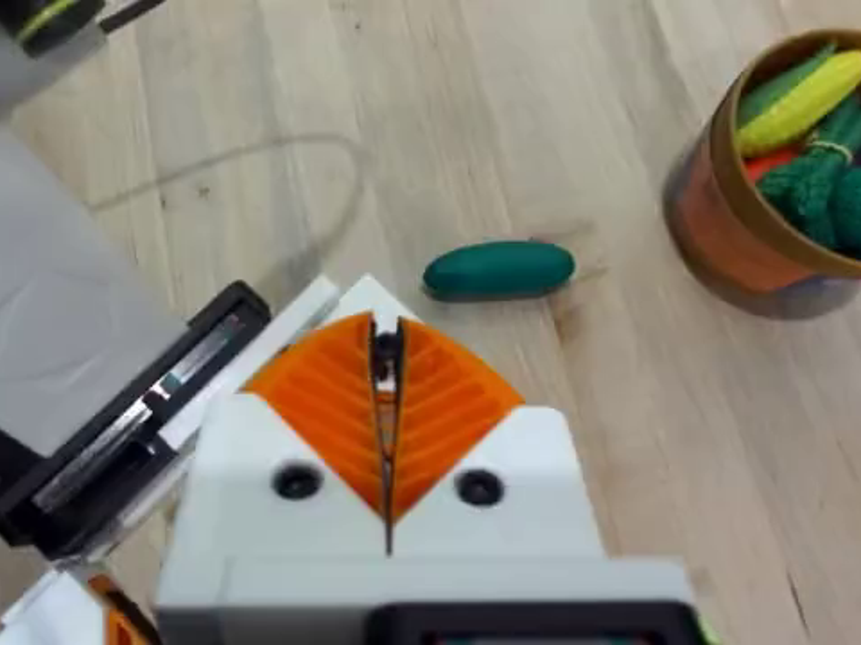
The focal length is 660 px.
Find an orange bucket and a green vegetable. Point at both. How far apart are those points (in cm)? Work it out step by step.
Orange bucket: at (725, 226), depth ≈ 37.0 cm
Green vegetable: at (497, 269), depth ≈ 39.4 cm
Gap in the image plane ≈ 12.6 cm
Depth gap = 39.4 − 37.0 = 2.4 cm
Distance = √(gap in the image plane² + depth gap²) = √(12.6² + 2.4²) = 12.8 cm
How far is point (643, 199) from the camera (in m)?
0.44
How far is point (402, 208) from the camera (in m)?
0.43
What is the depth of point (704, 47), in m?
0.47
